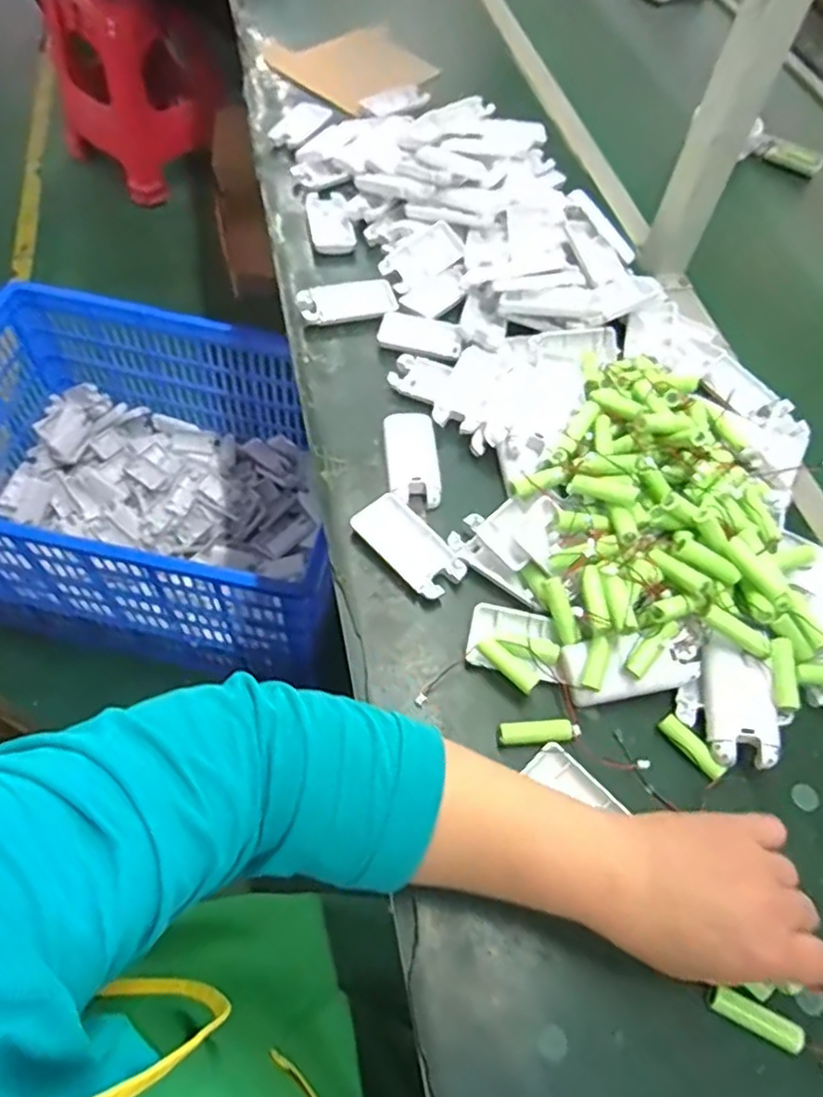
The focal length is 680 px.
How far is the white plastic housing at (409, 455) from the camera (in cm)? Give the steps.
Opposite edges: (415, 413), (427, 510)
Real span ~ 8.4 cm
Apparent span = sqrt((427 - 415)**2 + (510 - 413)**2) = 98 px
Distance from the camera = focal length * real span / apparent span = 680 * 8.4 / 98 = 58.3 cm
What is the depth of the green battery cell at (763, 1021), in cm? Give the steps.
Opposite edges: (711, 994), (805, 1046)
Real span ~ 6.1 cm
Apparent span = sqrt((805 - 711)**2 + (1046 - 994)**2) = 107 px
Distance from the camera = focal length * real span / apparent span = 680 * 6.1 / 107 = 38.8 cm
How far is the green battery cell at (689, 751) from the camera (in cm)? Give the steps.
Opposite edges: (662, 718), (722, 776)
Real span ~ 5.8 cm
Apparent span = sqrt((722 - 662)**2 + (776 - 718)**2) = 83 px
Distance from the camera = focal length * real span / apparent span = 680 * 5.8 / 83 = 47.5 cm
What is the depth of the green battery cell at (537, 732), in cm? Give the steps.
Opposite edges: (497, 736), (578, 730)
Real span ~ 5.7 cm
Apparent span = sqrt((578 - 497)**2 + (736 - 730)**2) = 81 px
Distance from the camera = focal length * real span / apparent span = 680 * 5.7 / 81 = 47.9 cm
